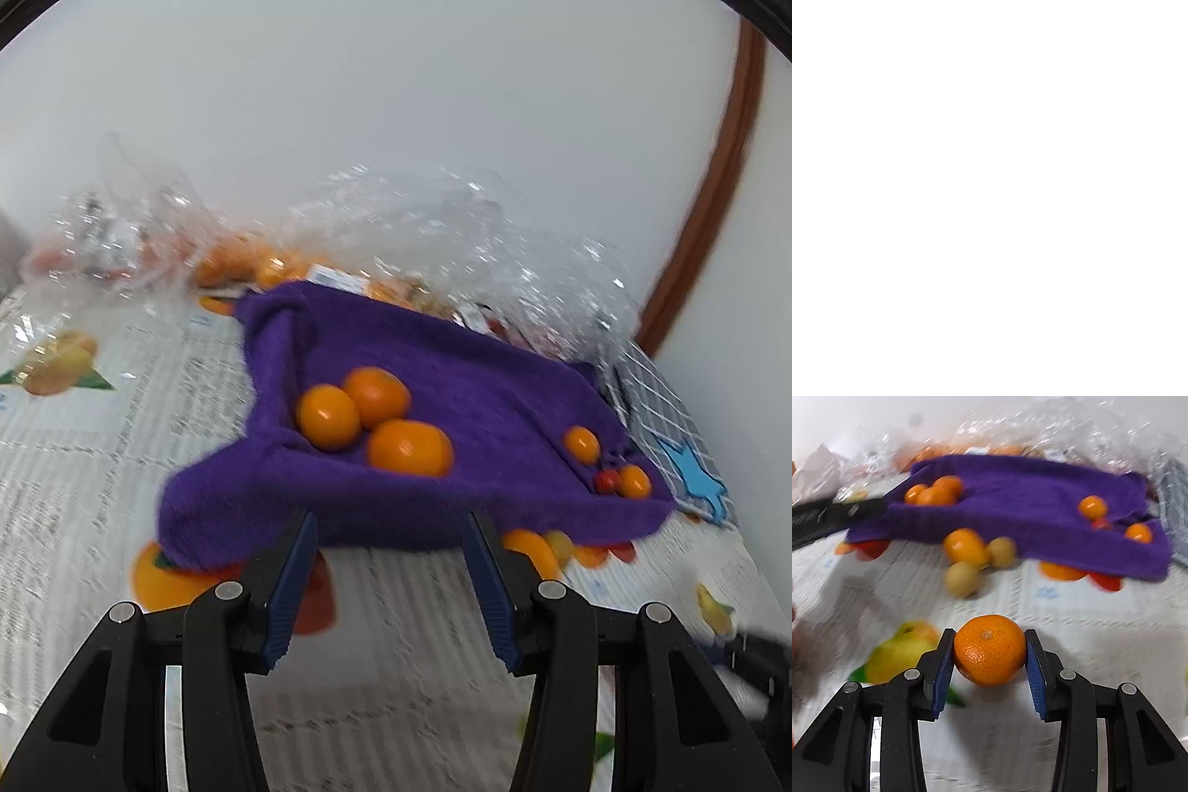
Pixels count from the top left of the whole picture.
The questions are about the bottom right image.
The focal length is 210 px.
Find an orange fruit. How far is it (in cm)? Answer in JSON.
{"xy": [965, 547], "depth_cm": 16.8}
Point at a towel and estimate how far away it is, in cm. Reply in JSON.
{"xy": [1030, 500], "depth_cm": 26.0}
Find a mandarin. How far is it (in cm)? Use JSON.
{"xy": [990, 649], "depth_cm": 9.6}
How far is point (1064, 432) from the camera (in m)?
0.324
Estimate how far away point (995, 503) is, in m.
0.255
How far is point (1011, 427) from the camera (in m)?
0.363
